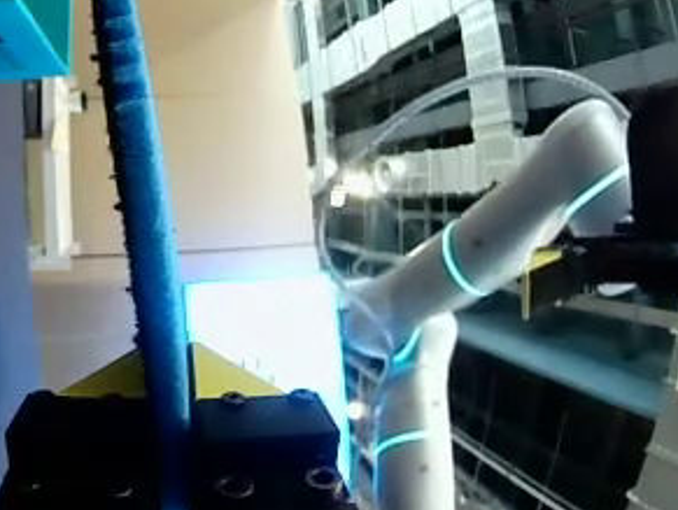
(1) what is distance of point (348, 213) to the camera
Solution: 779.4 centimetres
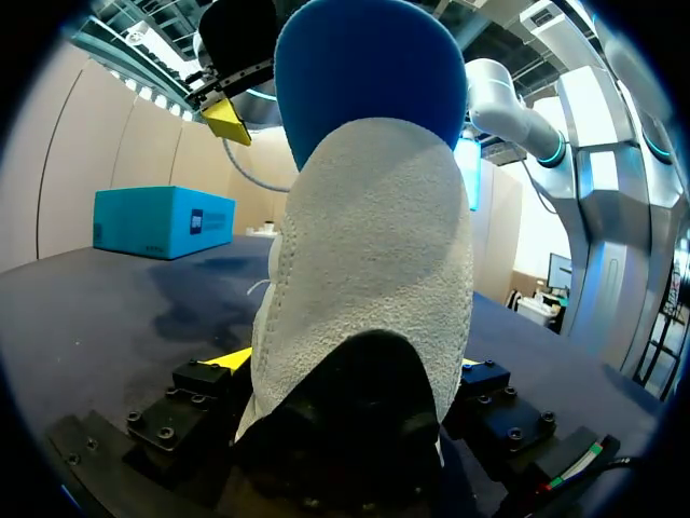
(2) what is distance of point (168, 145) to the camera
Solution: 159.5 centimetres
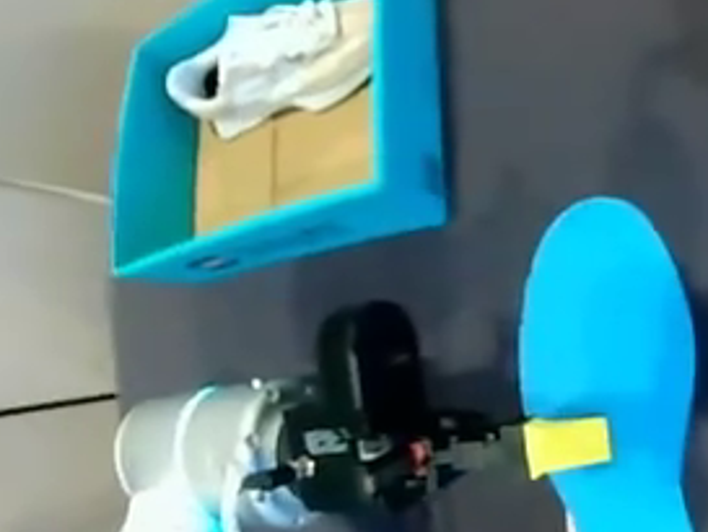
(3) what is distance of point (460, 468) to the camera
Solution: 25.0 centimetres
